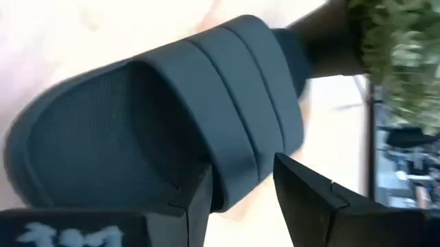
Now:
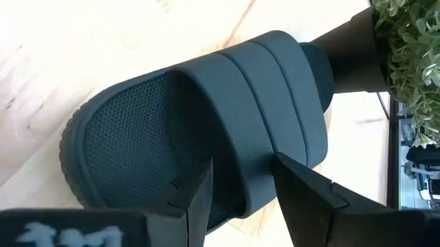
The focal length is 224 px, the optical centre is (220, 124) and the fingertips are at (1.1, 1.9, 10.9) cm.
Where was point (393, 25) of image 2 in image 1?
[366, 7]
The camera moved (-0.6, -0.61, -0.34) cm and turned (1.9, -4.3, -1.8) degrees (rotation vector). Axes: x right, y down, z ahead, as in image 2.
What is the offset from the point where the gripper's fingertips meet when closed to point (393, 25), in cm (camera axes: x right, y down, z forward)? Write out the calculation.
Match in image 1: (366, 7)
Lens distortion: small
Corrected for the turn = (366, 7) rotated by (-1.9, 4.3, 1.8) degrees = (392, 15)
Shift in y = 15 - 25 = -10 px
Pixels from centre = 15 - 124 = -109 px
Depth = (focal length * move down - pixels from centre * move ahead) / shift = (224 * (-0.61) - (-109) * (-0.34)) / (-10) = (-136.64 - 37.06) / (-10) = -173.7 / (-10) = 17.4 cm
Right of the camera ~ 13.6 cm
Down from the camera ~ -7.9 cm
Offset = (right, down, depth) - fingertips = (13.6, -7.9, 17.4) - (1.1, 1.9, 10.9) = (12.5, -9.8, 6.5) cm
Between the fingers? no
